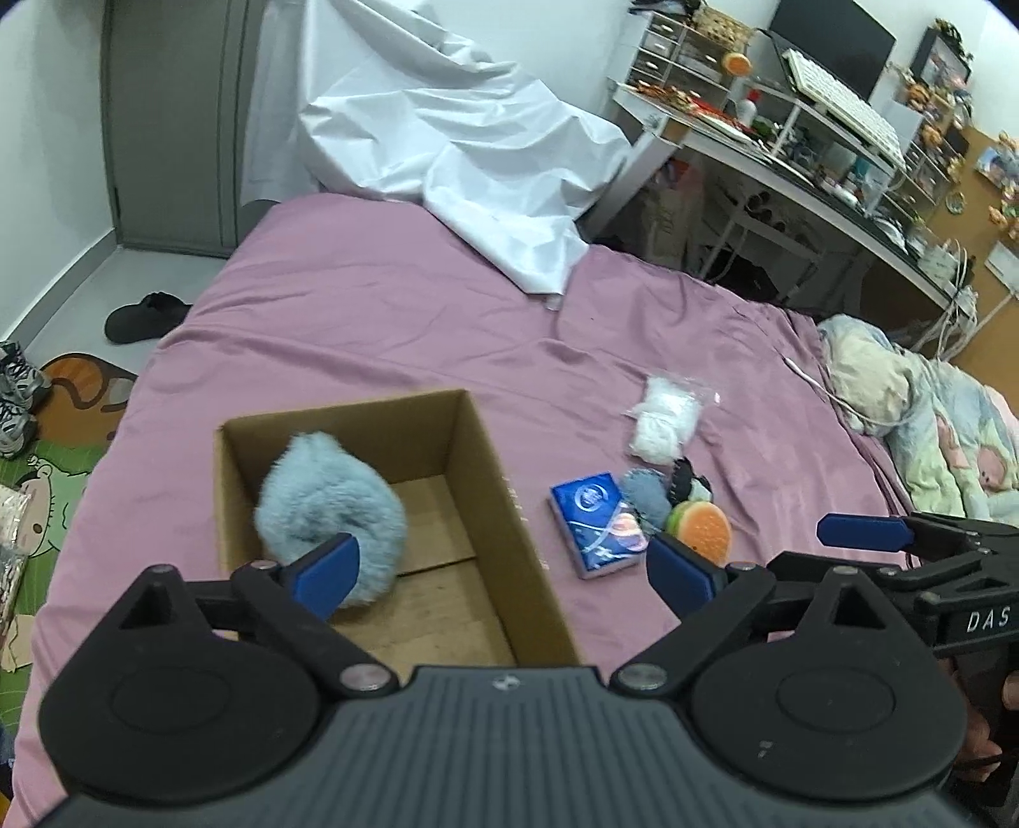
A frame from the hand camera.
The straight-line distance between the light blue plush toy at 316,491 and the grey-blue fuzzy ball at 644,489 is 10.1 inches.
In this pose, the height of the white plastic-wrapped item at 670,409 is 1.6 inches.
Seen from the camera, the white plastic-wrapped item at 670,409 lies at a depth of 17.0 inches.
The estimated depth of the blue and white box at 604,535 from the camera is 13.1 inches.
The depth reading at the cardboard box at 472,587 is 12.3 inches.
